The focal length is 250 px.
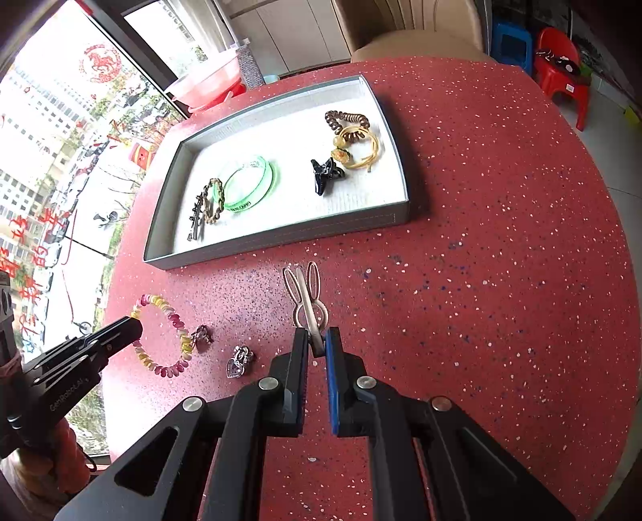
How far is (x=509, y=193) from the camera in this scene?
0.173m

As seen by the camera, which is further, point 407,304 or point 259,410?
point 407,304

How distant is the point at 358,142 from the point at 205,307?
0.784 ft

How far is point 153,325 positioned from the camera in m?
0.258

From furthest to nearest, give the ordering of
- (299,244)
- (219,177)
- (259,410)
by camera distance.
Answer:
(219,177)
(299,244)
(259,410)

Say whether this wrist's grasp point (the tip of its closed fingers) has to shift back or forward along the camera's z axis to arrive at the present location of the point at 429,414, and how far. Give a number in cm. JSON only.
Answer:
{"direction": "back", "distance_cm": 7.0}

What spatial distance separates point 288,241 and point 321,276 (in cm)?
4.5

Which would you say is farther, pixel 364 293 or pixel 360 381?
pixel 364 293

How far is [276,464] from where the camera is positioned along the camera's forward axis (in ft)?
0.549

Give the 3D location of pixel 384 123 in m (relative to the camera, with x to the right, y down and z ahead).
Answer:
(0.068, -0.145, 0.200)

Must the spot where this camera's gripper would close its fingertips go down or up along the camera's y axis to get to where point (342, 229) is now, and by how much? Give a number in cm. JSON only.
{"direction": "up", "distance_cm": 7.3}

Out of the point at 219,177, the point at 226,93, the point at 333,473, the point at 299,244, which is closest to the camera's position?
the point at 333,473

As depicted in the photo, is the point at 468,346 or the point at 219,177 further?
the point at 219,177

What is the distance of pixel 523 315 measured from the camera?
14.3cm

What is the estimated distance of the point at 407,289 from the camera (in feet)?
0.599

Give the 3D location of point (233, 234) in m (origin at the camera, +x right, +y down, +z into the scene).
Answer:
(-0.086, -0.041, 0.250)

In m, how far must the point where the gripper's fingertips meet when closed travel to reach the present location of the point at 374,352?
0.068

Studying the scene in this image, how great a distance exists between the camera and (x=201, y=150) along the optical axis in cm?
33.3

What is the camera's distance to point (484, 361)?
146 mm

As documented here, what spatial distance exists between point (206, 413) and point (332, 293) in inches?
5.86

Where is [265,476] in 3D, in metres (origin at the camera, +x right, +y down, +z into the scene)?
(-0.045, 0.186, 0.165)

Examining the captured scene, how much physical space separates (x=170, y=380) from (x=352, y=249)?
0.242 m

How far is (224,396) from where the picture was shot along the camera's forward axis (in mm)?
202

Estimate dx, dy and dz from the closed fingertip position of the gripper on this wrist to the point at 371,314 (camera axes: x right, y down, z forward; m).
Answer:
(0.043, -0.005, 0.056)

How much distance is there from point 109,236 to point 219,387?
2.917 metres

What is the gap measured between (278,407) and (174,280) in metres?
0.254

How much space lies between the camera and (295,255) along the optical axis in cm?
22.2
